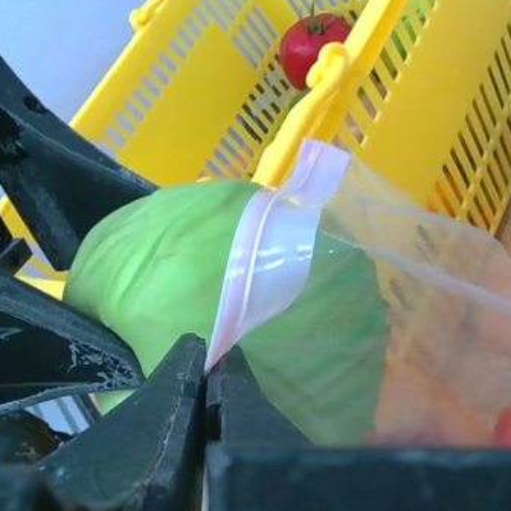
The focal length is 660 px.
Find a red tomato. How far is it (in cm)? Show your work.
Position in the image: (325, 28)
Edges: (285, 72), (333, 14)
Apparent size = sqrt((333 - 285)**2 + (72 - 14)**2) = 75 px
True size ~ 7.1 cm
Distance from the camera = focal length * true size / apparent size = 660 * 7.1 / 75 = 62.5 cm
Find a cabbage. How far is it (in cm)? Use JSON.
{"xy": [145, 276], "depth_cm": 16.5}
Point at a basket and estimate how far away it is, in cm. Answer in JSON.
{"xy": [429, 93], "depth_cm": 40.1}
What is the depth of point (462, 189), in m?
0.448
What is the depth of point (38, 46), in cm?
75.8
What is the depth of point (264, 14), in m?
0.682
